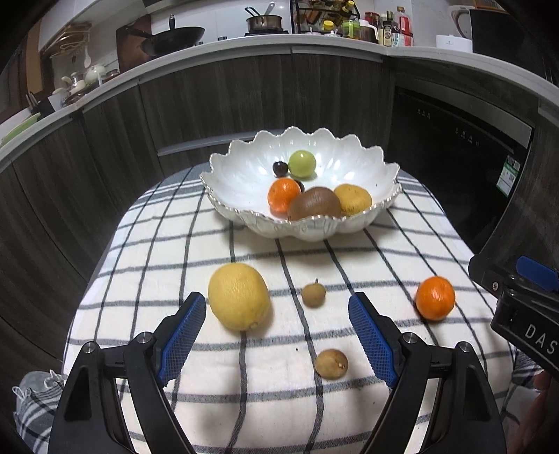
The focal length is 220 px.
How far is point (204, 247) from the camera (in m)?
0.270
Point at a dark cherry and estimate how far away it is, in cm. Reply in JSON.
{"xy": [280, 167], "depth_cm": 35.7}
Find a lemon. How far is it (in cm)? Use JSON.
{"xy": [237, 290], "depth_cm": 16.5}
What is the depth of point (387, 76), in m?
0.582
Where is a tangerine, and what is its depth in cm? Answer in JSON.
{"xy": [435, 297], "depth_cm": 15.8}
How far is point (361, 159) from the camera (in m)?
0.336
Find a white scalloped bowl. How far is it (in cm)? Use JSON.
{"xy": [239, 180], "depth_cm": 34.7}
